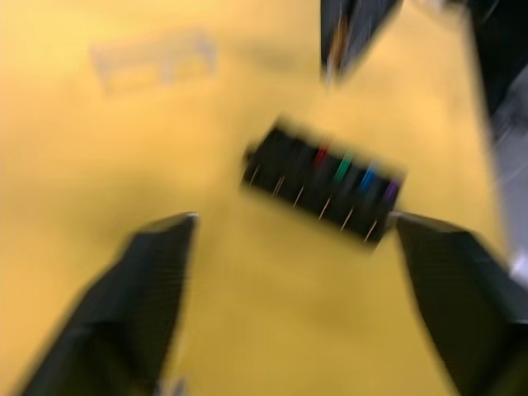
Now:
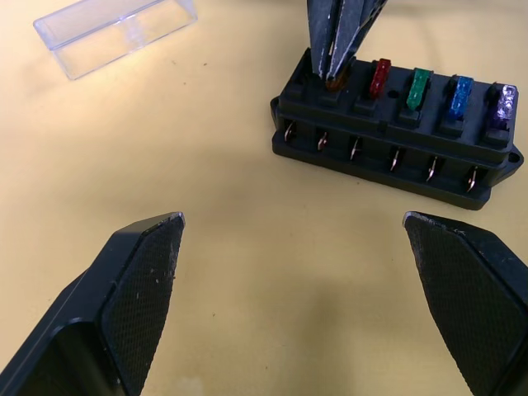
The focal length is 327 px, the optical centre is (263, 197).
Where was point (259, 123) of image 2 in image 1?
[242, 171]
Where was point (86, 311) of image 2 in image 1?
on the gripper
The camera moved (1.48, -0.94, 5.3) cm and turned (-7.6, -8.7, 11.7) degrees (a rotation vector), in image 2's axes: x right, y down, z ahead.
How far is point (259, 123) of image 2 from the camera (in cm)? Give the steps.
Same point in image 1: (242, 171)
Lens distortion: small
Without the rotation = (242, 171) rotated by (7.6, 8.7, -11.7) degrees = (282, 127)
Parallax in x = 282 - 259 = 23 px
Pixels from centre = 282 - 263 = 19 px
Depth = (focal length * move right - pixels from centre * move ahead) / parallax = (327 * 1.48 - 19 * 5.3) / 23 = (483.96 - 100.7) / 23 = 383.26 / 23 = 16.7 cm
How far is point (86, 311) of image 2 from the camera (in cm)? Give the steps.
Same point in image 1: it moves with the camera, so can't triangulate
Estimated depth: about 5.5 cm
